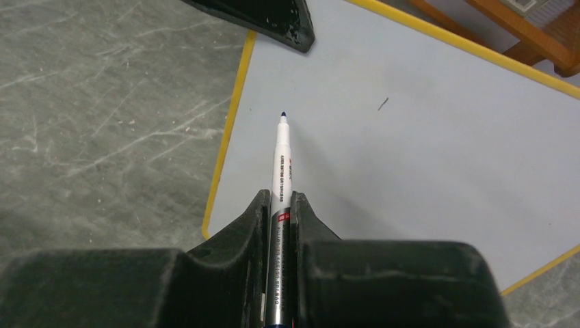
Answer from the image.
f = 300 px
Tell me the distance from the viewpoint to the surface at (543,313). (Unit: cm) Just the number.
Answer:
42.8
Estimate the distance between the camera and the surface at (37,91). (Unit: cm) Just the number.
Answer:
35.4
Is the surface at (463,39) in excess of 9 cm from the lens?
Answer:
yep
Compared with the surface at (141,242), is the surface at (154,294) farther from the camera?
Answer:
nope
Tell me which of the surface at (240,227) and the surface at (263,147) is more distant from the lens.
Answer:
surface at (263,147)
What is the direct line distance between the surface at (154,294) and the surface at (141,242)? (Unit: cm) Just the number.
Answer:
34.9
